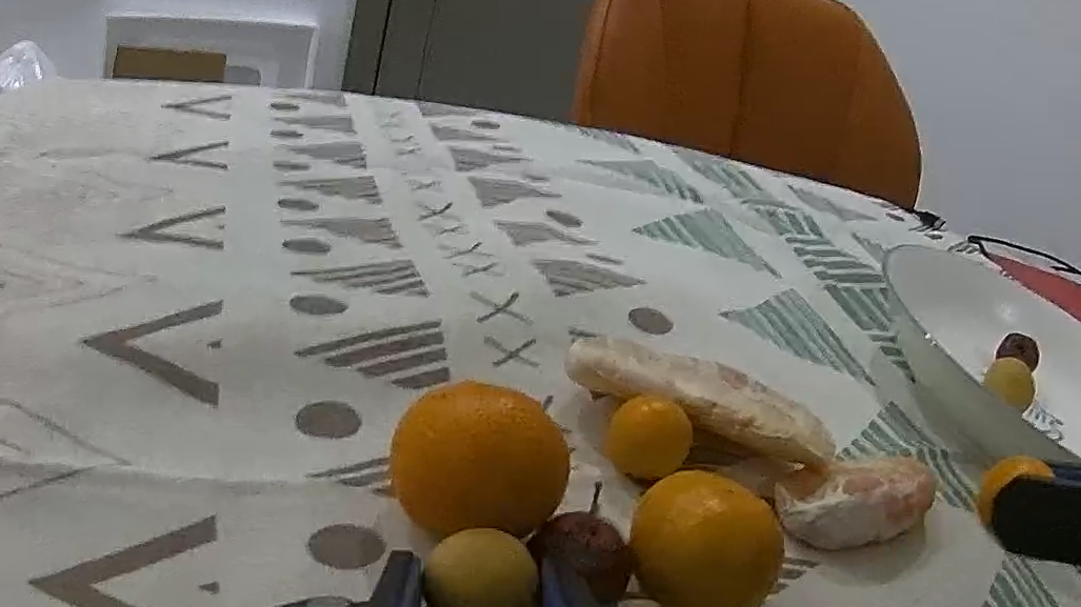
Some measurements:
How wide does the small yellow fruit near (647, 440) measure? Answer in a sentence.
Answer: Edge to edge, the small yellow fruit near (647, 440) spans 2.5 centimeters.
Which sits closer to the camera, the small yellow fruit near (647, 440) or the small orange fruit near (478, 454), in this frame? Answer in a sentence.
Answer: Comparing the small yellow fruit near (647, 440) with the small orange fruit near (478, 454), the nearer to the camera is the small orange fruit.
